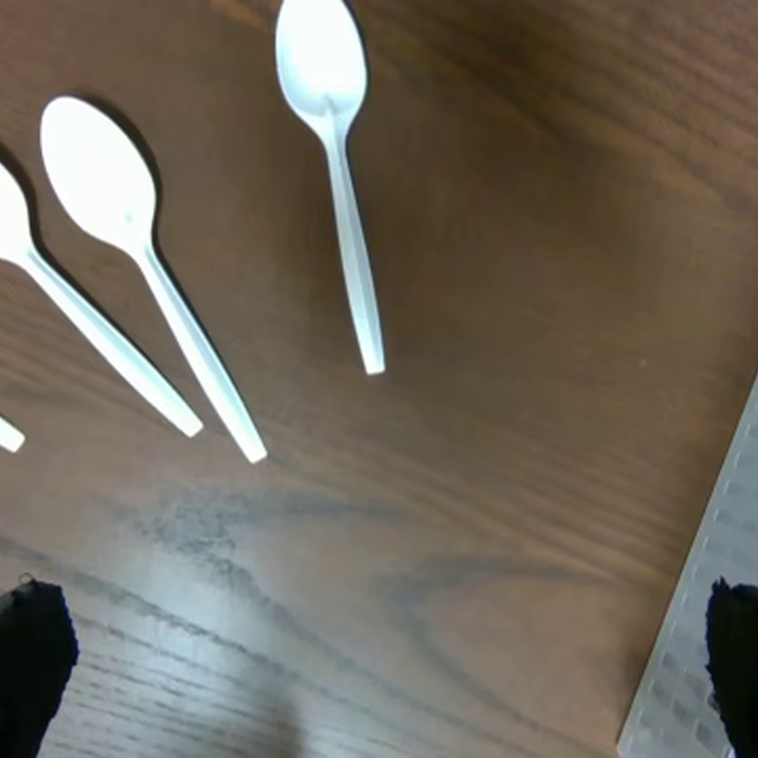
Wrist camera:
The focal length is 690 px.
sideways offset the spoons @ (x=125, y=232) vs gripper
=> Left: 108 mm.
Distance the end effector must still advance to draw even with the spoons @ (x=125, y=232)?
=> 214 mm.
